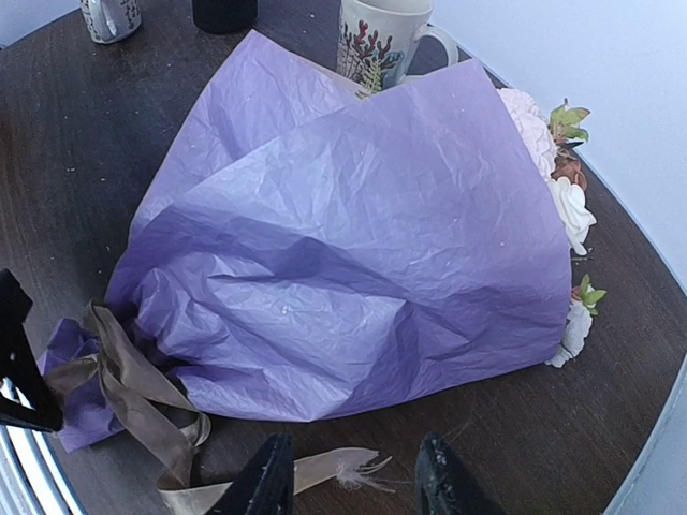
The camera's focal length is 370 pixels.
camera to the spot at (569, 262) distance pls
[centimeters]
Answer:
17.6
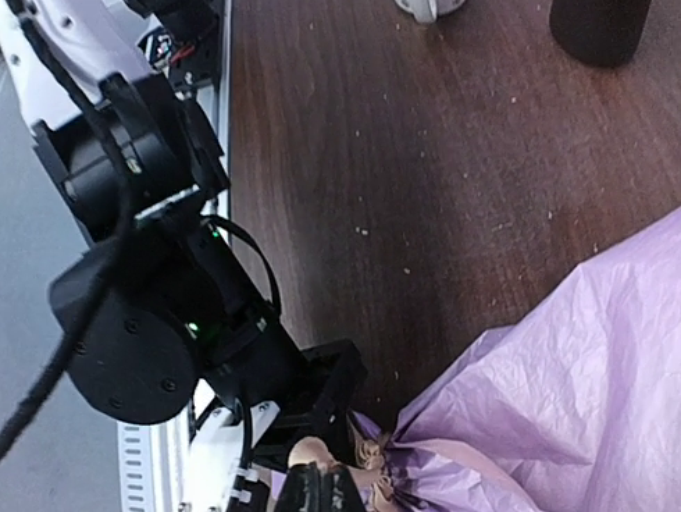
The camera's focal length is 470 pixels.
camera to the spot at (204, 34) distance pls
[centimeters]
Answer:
51.5
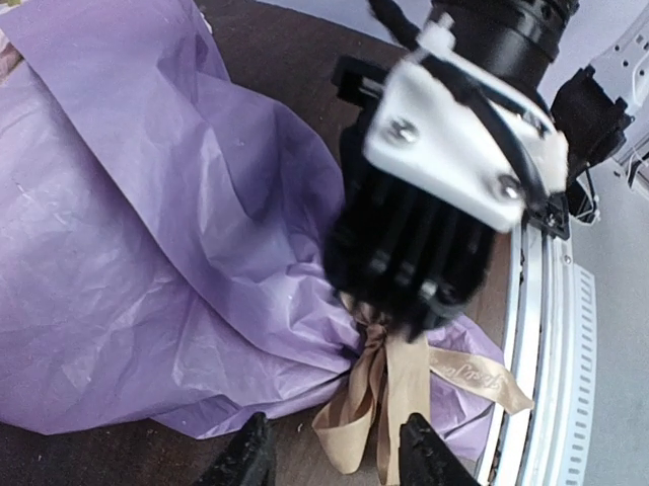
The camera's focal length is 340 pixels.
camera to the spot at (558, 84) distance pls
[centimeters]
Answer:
44.6
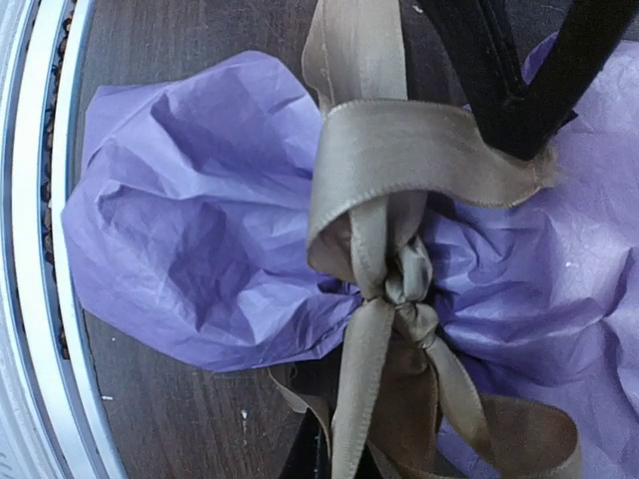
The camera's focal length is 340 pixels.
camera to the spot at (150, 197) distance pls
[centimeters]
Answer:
6.6
